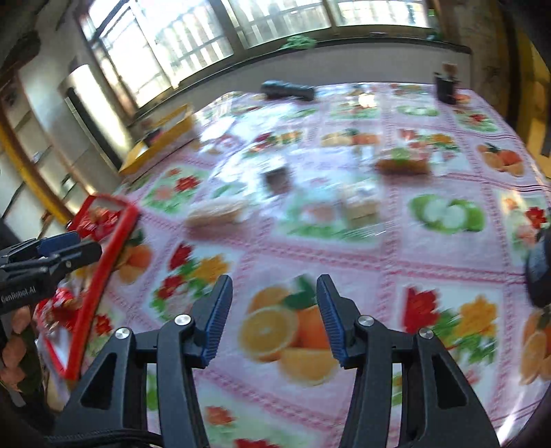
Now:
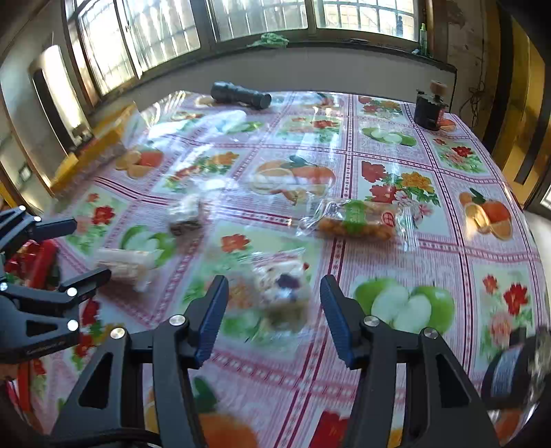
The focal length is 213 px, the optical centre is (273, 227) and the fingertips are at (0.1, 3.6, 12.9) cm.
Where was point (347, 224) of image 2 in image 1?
[395, 160]
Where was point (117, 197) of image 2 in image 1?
[200, 168]
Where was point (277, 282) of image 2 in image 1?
[357, 192]
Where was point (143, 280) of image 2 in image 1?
[244, 212]
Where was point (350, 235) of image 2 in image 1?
[398, 169]
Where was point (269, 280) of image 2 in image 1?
[352, 191]
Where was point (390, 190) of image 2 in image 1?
[422, 145]
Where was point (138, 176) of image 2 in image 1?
[216, 154]
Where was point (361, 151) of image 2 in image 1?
[397, 122]
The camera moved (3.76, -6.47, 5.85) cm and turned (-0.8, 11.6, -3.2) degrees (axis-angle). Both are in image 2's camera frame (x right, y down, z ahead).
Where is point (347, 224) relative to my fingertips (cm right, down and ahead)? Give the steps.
In image 1: (395, 160)
Lens distortion: too large to triangulate
Depth ~ 15.5 cm
Right of the camera ~ 5.7 cm
Down from the camera ~ -0.2 cm
From the fingertips = (right, down, depth) - fingertips = (5.7, -0.2, 15.5) - (0.1, 3.6, 12.9) = (5.6, -3.8, 2.6) cm
Between the fingers? no
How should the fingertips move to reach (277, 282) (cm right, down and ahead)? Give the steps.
In image 1: (357, 192)
Lens distortion: small
Without the rotation = (357, 192) rotated by (0.8, -11.6, 3.2) degrees = (312, 194)
Shift in y = 194 - 282 = -88 px
Pixels from centre = 194 - 227 = -33 px
Depth = (focal length * move down - pixels from centre * move ahead) / shift = (213 * (-6.47) - (-33) * 5.85) / (-88) = (-1378.11 - (-193.05)) / (-88) = -1185.06 / (-88) = 13.5 cm
Right of the camera = (x - centre x) * depth / focal length = (277 - 273) * 13.5 / 213 = 0.3 cm
Down from the camera = (y - centre y) * depth / focal length = (282 - 227) * 13.5 / 213 = 3.5 cm
From the fingertips = (right, down, depth) - fingertips = (0.3, 3.5, 13.5) - (0.1, 3.6, 12.9) = (0.2, -0.1, 0.6) cm
Between the fingers? maybe
